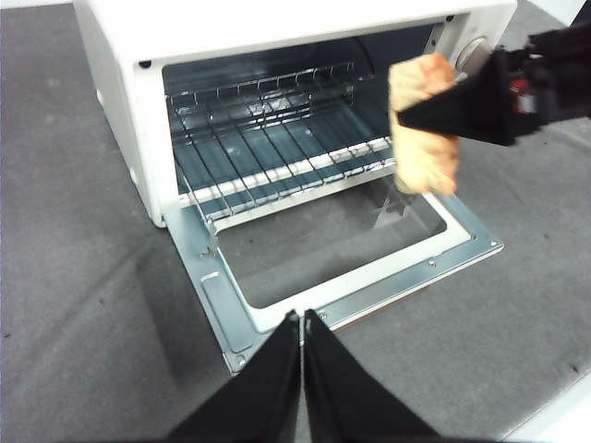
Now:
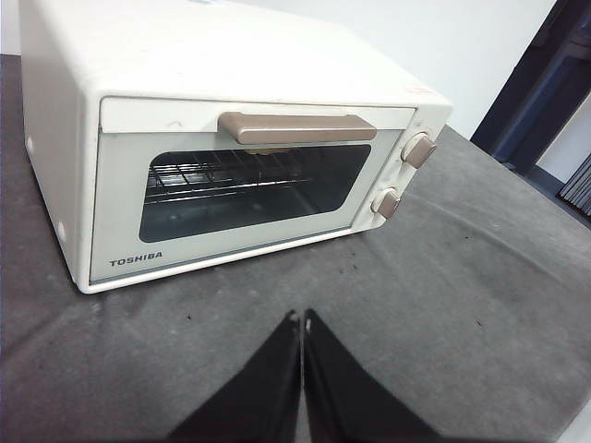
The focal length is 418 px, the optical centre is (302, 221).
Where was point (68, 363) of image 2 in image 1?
[154, 283]
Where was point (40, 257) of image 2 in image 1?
[123, 196]
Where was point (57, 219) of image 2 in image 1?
[129, 165]
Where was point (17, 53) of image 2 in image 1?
out of view
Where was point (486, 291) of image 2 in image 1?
[560, 201]
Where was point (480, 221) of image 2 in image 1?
[565, 123]
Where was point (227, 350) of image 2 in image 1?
[284, 270]
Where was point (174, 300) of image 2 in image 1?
[236, 228]
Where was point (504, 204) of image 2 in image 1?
out of view
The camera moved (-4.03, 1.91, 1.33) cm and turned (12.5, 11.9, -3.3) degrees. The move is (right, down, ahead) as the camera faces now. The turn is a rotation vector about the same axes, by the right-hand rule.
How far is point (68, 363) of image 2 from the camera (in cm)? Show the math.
Same point in image 1: (154, 283)
Lens distortion: small
Without the rotation = (154, 283) rotated by (-12.5, -11.9, 3.3) degrees = (26, 381)
Disparity in x = 26 - 68 = -42 px
Pixels from centre = 26 - 302 = -276 px
Depth = (focal length * move right - pixels from centre * move ahead) / disparity = (418 * (-4.03) - (-276) * 1.33) / (-42) = (-1684.54 - (-367.08)) / (-42) = -1317.46 / (-42) = 31.4 cm
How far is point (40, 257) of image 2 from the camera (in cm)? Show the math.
Same point in image 1: (123, 196)
Lens distortion: small
Without the rotation = (123, 196) rotated by (-12.5, -11.9, 3.3) degrees = (5, 276)
Disparity in x = 5 - 40 = -35 px
Pixels from centre = 5 - 302 = -297 px
Depth = (focal length * move right - pixels from centre * move ahead) / disparity = (418 * (-4.03) - (-297) * 1.33) / (-35) = (-1684.54 - (-395.01)) / (-35) = -1289.53 / (-35) = 36.8 cm
